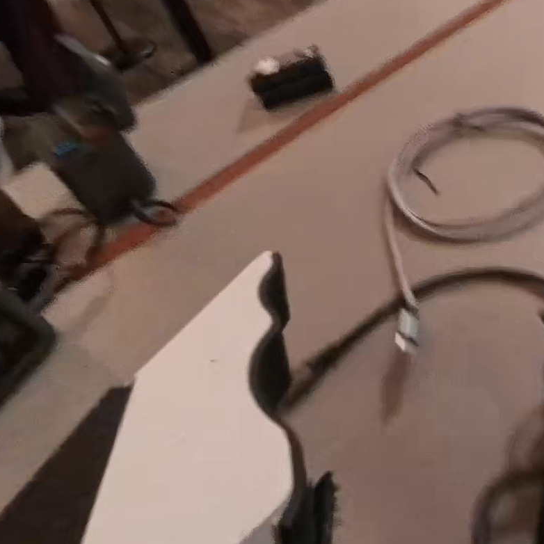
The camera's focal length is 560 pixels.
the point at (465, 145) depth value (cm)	33.9
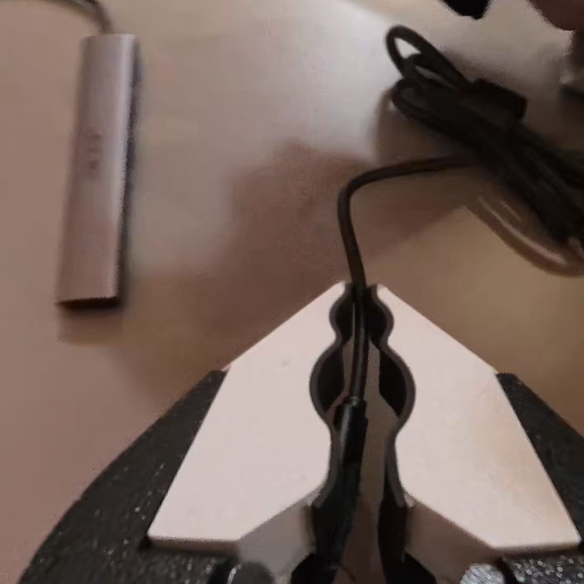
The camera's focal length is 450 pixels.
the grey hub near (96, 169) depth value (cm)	19.4
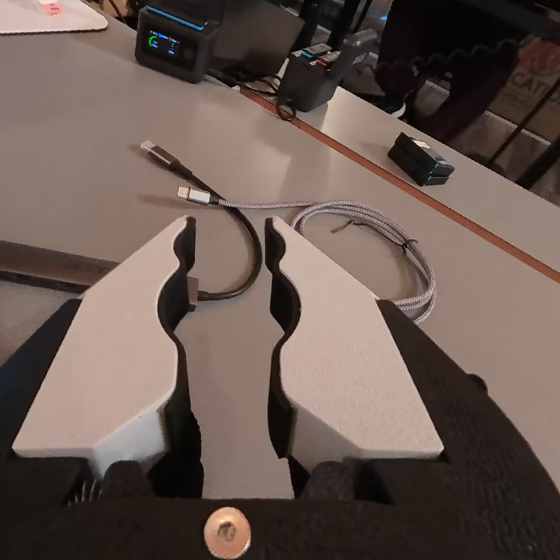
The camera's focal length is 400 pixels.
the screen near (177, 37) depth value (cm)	36.9
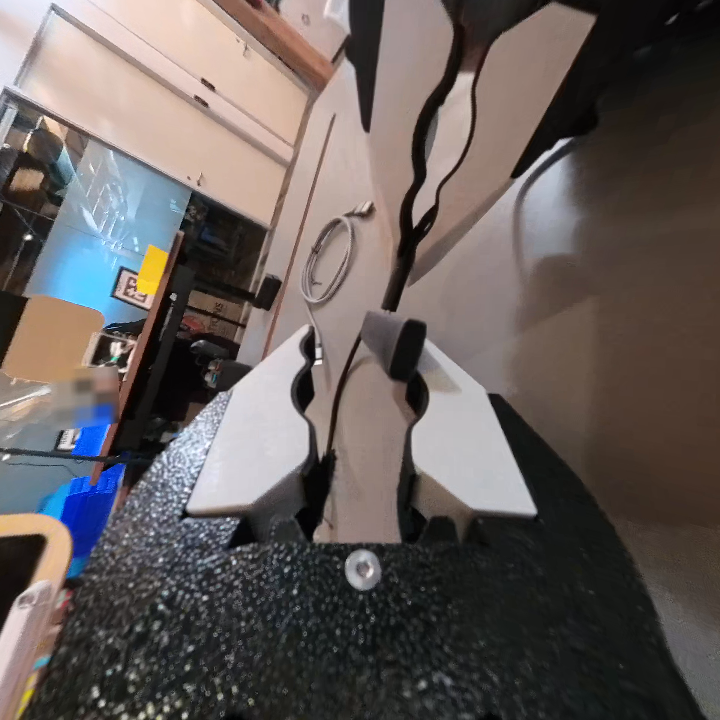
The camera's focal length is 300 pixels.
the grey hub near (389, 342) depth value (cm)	10.2
